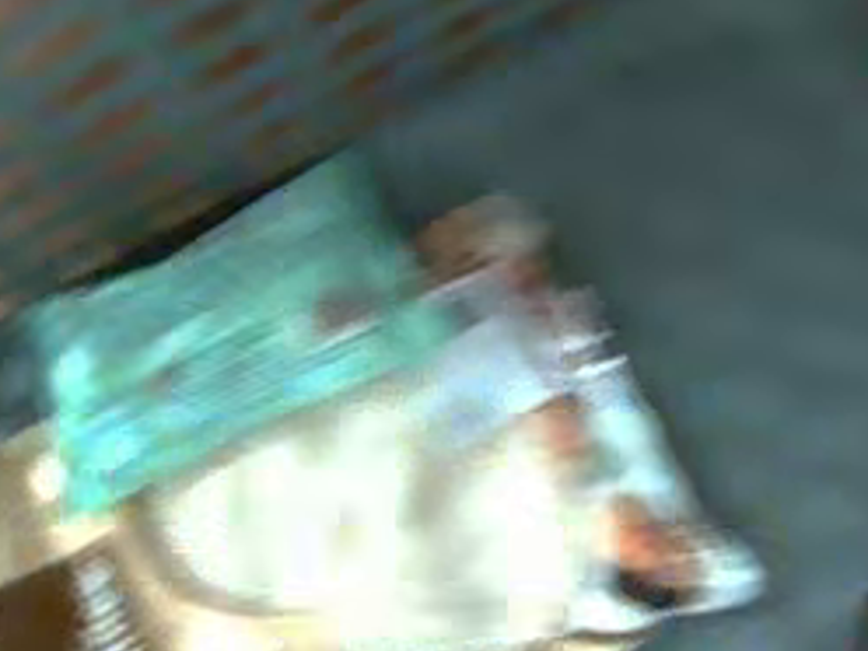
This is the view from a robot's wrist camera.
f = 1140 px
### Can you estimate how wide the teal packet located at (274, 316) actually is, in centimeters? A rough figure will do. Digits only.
6

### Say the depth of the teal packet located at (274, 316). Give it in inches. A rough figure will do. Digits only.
14

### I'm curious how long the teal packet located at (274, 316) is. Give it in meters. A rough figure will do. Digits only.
0.12

